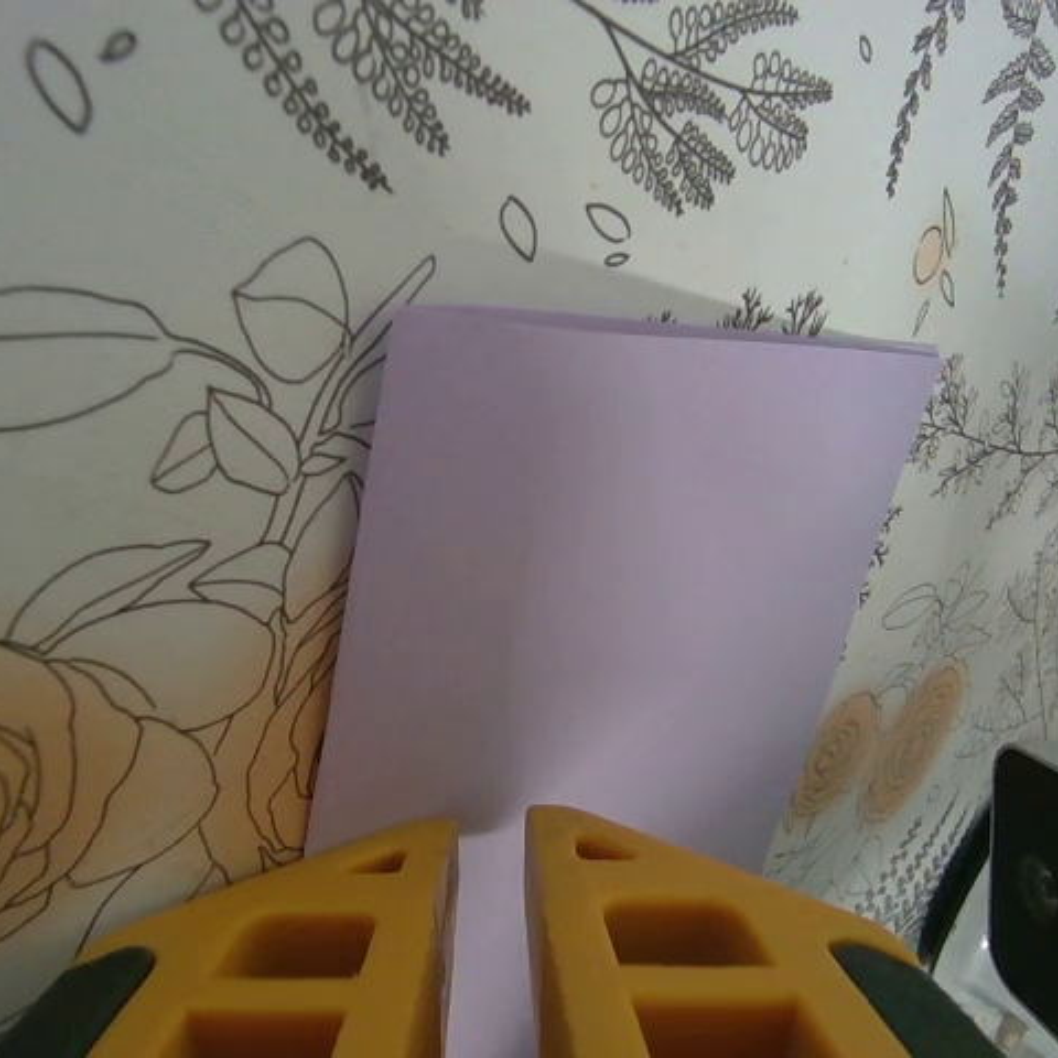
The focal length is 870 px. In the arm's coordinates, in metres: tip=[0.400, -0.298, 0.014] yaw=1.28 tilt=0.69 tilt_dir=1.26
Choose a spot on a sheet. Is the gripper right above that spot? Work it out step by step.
Sheet: pixel (613, 571)
Where the gripper would land: (474, 839)
Gap right in the picture: about 0.019 m
Gap up in the picture: about 0.027 m
Picture right, in the arm's axes = (cos(yaw), sin(yaw)) = (cos(1.28), sin(1.28)) = (0.287, 0.958)
Picture up, in the arm's axes = (-sin(yaw), cos(yaw)) = (-0.958, 0.287)
Move = gap right * picture right + gap up * picture up = 0.019 * (0.287, 0.958) + 0.027 * (-0.958, 0.287) = (-0.020, 0.026) m
Target = tip + move = (0.400, -0.298) + (-0.020, 0.026) = (0.380, -0.272) m
Length of the move = sqrt((-0.020)^2 + 0.026^2) = 0.033 m
Lined up (within 0.02 m)? 0.033 >= 0.02, so no
